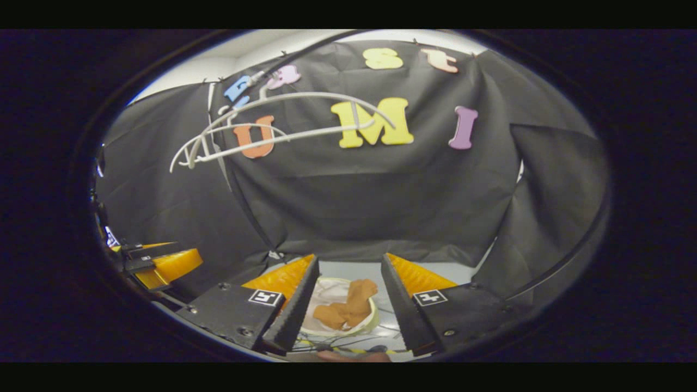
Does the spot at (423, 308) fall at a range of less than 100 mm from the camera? yes
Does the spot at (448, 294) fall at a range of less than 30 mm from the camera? no
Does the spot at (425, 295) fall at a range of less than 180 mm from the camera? yes
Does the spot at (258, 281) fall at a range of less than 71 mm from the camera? no
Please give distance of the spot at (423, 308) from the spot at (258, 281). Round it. Around 0.10 m.
